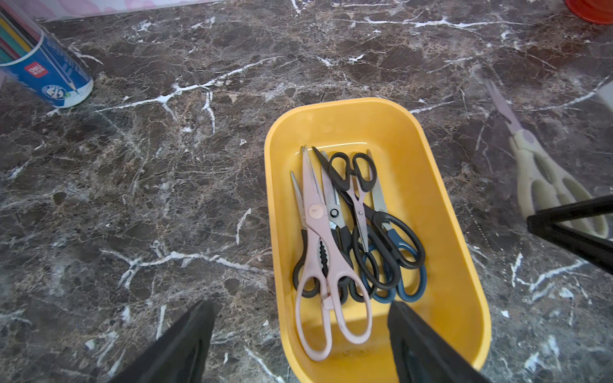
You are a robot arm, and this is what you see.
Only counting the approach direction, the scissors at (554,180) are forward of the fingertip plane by 186 millimetres.
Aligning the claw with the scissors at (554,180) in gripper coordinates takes 324 millimetres right and 24 millimetres down.
